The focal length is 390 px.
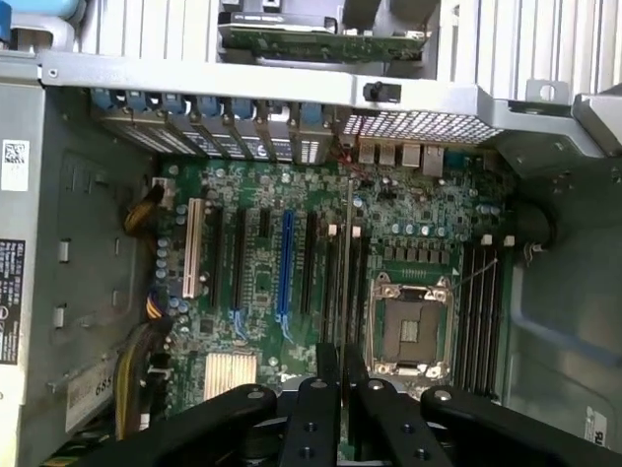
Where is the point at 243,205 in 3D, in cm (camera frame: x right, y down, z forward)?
(-6.0, -2.5, 34.9)

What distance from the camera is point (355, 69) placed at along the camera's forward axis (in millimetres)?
366

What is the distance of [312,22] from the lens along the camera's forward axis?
0.949 ft

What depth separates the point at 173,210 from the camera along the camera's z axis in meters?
0.34

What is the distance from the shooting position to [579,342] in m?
0.27

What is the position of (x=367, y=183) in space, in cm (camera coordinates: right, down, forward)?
(4.9, -4.3, 33.8)

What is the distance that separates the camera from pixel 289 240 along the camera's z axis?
0.34 m

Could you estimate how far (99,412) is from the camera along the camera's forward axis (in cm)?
28.0

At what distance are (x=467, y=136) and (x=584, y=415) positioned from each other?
0.21m

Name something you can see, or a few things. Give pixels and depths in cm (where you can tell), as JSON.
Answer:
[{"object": "ram", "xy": [348, 252]}, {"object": "processor socket", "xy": [412, 331], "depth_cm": 35.0}]

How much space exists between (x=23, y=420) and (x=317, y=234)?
9.36 inches

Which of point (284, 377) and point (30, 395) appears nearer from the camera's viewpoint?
point (30, 395)

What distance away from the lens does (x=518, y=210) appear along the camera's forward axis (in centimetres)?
35.0

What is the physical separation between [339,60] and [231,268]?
0.21m

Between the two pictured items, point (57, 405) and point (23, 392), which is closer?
point (23, 392)

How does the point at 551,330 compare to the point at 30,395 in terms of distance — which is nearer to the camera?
the point at 30,395

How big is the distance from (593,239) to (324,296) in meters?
0.21

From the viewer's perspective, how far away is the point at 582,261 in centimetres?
27.2
